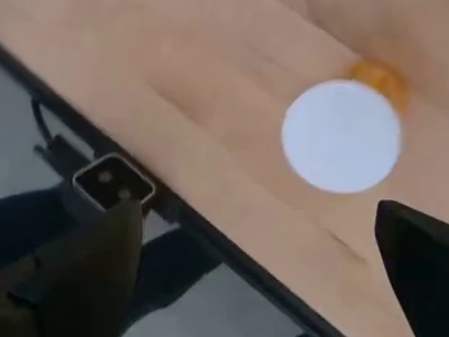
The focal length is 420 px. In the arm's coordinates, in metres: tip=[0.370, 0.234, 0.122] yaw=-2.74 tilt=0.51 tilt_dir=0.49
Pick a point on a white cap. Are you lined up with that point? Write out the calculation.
White cap: pixel (340, 127)
Spot straight below the gripper: (332, 136)
Gap right in the picture ≈ 0.002 m
Gap up in the picture ≈ 0.004 m
Picture right, in the arm's axes = (cos(yaw), sin(yaw)) = (cos(-2.74), sin(-2.74)) = (-0.920, -0.391)
Picture up, in the arm's axes = (-sin(yaw), cos(yaw)) = (0.391, -0.920)
Move = gap right × picture right + gap up × picture up = 0.002 × (-0.920, -0.391) + 0.004 × (0.391, -0.920) = (0.000, -0.004) m
Target = tip + move = (0.370, 0.234) + (0.000, -0.004) = (0.370, 0.230) m
Length of the move = √(0.000² + (-0.004)²) = 0.004 m
Lined up (within 0.02 m)? 0.004 < 0.02, so yes
